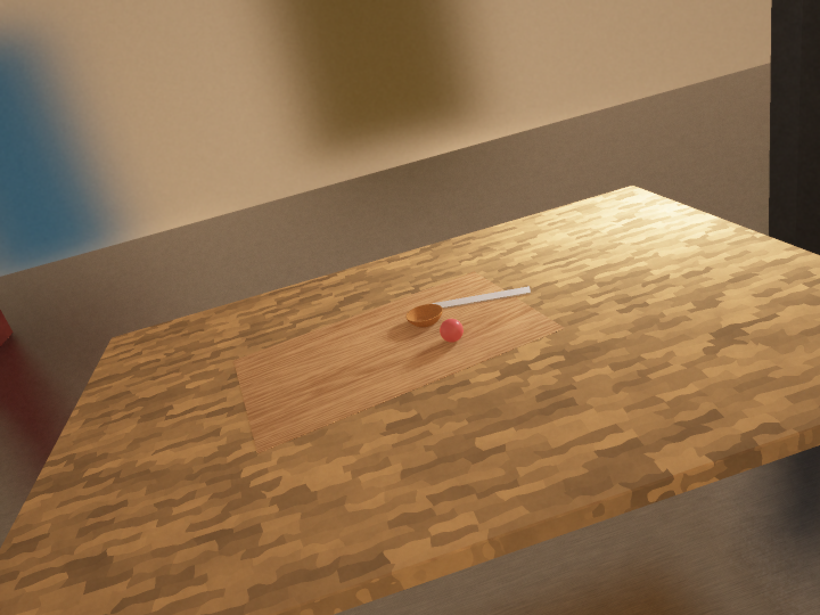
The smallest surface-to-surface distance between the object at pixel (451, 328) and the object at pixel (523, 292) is 4 inches.
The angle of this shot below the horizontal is 24 degrees.
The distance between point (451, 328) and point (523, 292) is 8 inches.
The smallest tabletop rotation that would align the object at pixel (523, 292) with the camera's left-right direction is 4 degrees.
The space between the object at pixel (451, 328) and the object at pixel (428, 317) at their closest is 2 inches.
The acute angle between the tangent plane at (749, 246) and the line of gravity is 90 degrees.
